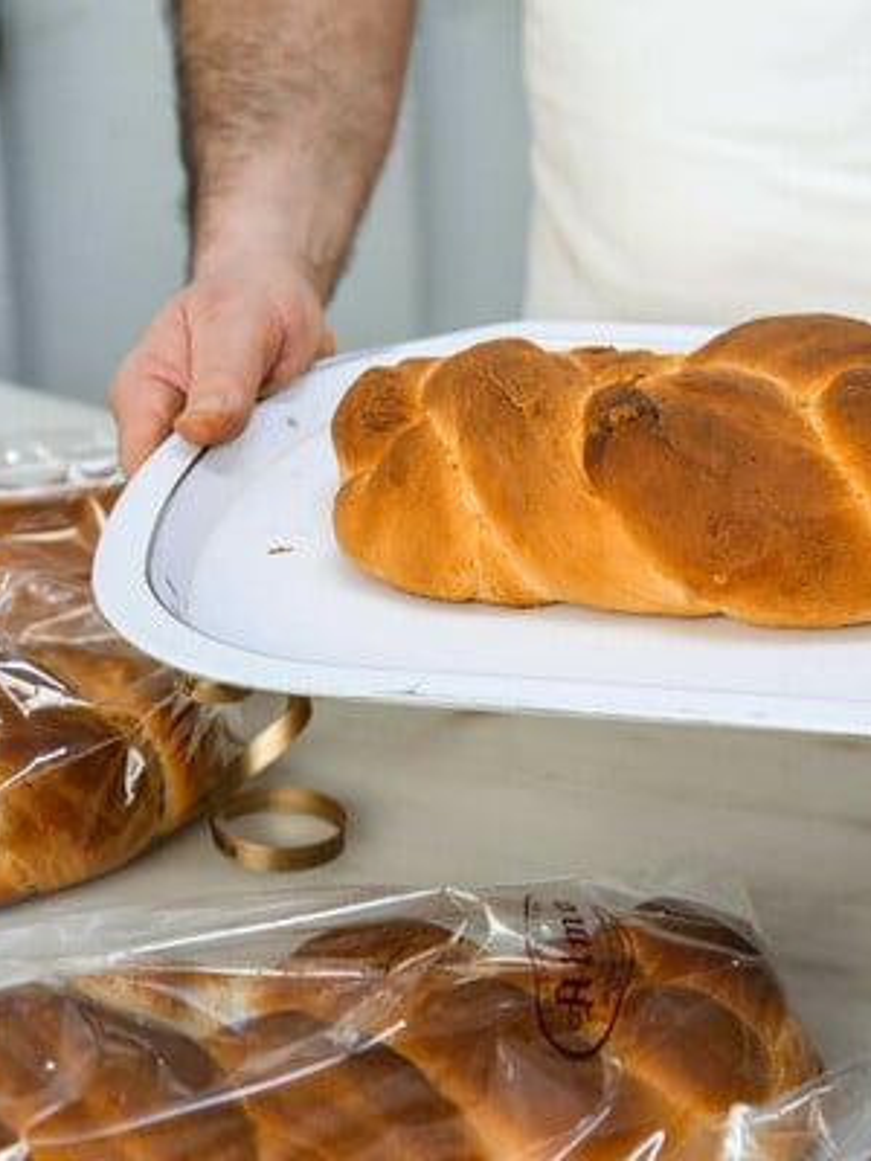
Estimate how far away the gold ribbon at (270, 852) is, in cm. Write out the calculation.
Opposite edges: (208, 826), (348, 826)
True size ≈ 6.2 cm
Size in pixels = 348 − 208 = 140 px
Focal length ≈ 2090 px
Distance from the camera = focal length × true size / size in pixels = 2090 × 6.2 / 140 = 92.6 cm
